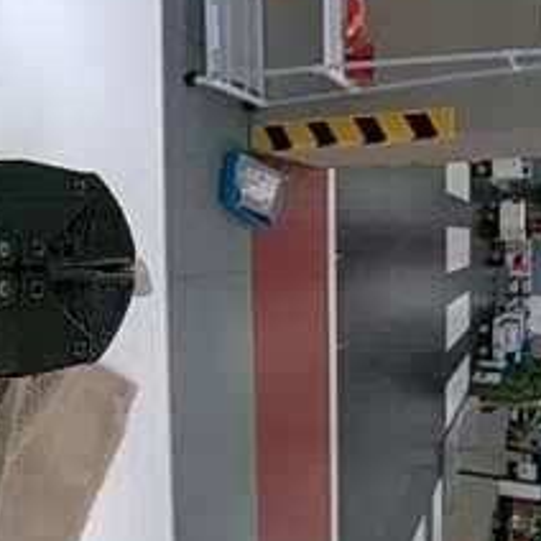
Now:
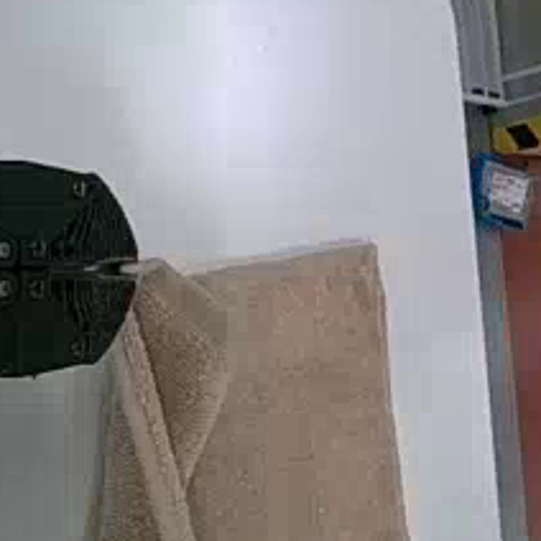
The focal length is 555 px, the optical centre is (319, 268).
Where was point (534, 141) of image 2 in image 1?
[287, 143]
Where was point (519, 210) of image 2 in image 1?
[269, 207]
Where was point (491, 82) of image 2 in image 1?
[252, 77]
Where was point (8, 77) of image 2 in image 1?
out of view
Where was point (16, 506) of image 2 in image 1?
out of view
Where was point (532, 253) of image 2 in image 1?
[280, 252]
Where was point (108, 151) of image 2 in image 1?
out of view
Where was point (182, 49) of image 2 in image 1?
out of view
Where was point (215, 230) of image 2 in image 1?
out of view
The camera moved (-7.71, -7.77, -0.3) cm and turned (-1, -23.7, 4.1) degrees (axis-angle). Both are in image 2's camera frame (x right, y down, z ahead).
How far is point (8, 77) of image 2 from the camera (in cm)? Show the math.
Match in image 1: out of view, so can't triangulate
Estimated depth: about 24.8 cm
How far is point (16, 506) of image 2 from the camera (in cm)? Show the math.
Match in image 1: out of view, so can't triangulate
Estimated depth: about 24.2 cm
